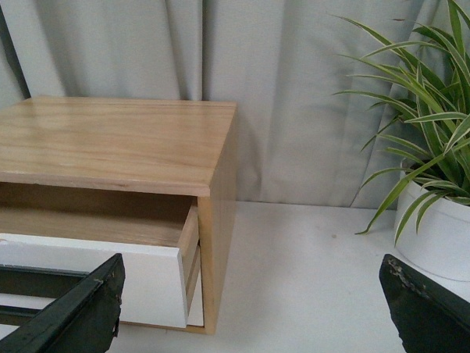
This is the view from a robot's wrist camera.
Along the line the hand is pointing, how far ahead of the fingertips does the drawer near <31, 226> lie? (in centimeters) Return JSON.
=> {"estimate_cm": 20.2}
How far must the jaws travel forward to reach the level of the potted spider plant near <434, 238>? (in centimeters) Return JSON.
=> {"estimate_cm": 26.0}
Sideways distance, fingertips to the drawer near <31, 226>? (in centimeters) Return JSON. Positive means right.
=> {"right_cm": -21.9}
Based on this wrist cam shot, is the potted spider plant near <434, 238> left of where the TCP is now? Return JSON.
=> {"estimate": false}
